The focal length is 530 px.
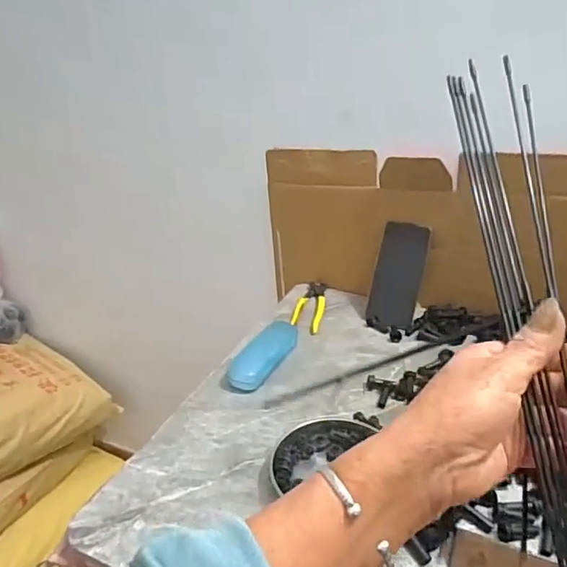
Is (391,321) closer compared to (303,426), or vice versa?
(303,426)

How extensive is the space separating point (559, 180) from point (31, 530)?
4.350ft

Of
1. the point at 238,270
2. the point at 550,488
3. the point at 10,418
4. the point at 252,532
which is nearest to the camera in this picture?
the point at 252,532

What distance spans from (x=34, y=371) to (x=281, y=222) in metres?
0.74

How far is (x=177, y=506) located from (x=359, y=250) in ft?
1.85

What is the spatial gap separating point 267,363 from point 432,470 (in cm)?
47.7

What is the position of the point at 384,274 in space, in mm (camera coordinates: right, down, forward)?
(169, -15, 884)

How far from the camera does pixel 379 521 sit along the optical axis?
0.868 ft

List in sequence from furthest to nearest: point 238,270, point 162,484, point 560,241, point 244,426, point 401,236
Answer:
point 238,270 > point 560,241 > point 401,236 > point 244,426 > point 162,484

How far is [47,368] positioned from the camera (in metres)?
1.33

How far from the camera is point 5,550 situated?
1.18 meters

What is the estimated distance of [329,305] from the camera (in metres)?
0.93

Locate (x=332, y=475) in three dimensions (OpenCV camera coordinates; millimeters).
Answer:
(25, 99, 273)

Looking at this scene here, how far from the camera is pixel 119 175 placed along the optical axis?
158.2 centimetres

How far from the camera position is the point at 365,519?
10.32 inches

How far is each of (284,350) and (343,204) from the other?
0.32 metres

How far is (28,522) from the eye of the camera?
1.24 metres

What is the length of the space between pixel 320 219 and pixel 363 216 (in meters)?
0.08

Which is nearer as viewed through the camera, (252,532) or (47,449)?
(252,532)

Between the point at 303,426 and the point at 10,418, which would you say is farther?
the point at 10,418

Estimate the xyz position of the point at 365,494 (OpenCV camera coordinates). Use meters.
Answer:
(0.041, 0.105, 0.263)

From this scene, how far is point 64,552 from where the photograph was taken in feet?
1.72

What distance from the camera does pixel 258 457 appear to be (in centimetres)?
60.2
